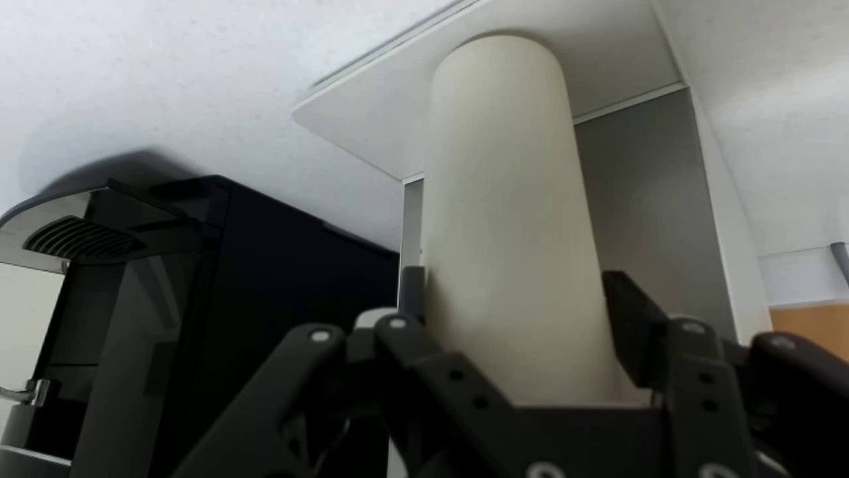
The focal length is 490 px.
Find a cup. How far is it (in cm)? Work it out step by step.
Location: (508, 179)
Edges: (420, 260), (589, 215)
Apparent span = √((589 − 420)² + (260 − 215)²) = 175 px
Physical span ≈ 6.0 cm
Distance from the camera = focal length × physical span / apparent span = 490 × 6.0 / 175 = 16.8 cm
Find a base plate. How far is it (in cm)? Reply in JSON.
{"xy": [372, 112], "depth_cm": 25.7}
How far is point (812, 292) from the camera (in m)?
0.454
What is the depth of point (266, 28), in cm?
23.4
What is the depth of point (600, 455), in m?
0.083
